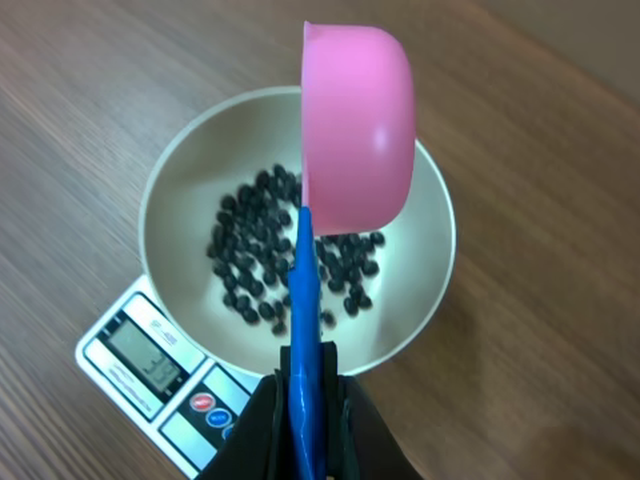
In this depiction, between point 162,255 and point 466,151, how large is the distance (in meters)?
0.267

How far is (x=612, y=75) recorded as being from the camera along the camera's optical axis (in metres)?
0.397

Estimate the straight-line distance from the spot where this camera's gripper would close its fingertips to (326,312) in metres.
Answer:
0.183

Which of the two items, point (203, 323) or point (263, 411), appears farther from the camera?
point (203, 323)

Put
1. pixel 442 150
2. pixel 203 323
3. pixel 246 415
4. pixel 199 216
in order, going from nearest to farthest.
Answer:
1. pixel 246 415
2. pixel 203 323
3. pixel 199 216
4. pixel 442 150

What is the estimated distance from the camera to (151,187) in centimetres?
22.8

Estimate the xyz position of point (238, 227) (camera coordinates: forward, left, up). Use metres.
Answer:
(0.288, 0.055, 0.008)

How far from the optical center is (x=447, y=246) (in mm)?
237

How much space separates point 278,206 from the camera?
29.6cm

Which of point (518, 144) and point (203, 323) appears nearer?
point (203, 323)

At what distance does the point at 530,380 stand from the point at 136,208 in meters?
0.321

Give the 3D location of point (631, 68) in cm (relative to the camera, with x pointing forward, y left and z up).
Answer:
(38.3, -27.6, 15.2)

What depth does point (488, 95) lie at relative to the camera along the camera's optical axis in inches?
15.53

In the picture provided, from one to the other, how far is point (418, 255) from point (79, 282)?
9.52 inches

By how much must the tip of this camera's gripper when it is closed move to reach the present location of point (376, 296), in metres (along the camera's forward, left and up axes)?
(0.186, -0.038, -0.002)

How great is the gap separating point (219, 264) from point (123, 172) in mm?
133

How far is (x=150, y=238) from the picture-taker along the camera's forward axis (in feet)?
0.737

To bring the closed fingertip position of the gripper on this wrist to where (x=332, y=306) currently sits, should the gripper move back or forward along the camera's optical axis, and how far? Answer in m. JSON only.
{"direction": "forward", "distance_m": 0.185}

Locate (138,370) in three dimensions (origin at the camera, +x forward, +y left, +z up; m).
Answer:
(0.279, 0.119, -0.085)

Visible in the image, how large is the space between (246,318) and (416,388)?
0.132 m

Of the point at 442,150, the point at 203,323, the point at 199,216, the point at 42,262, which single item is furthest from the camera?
the point at 442,150

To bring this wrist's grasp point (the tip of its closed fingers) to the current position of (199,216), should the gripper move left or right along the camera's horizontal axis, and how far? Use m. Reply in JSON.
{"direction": "left", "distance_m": 0.075}

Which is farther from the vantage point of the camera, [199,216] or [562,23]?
[562,23]

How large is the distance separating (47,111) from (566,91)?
1.514ft

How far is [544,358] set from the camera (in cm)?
31.8

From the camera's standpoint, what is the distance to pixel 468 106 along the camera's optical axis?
389 mm

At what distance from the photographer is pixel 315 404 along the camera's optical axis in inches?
3.12
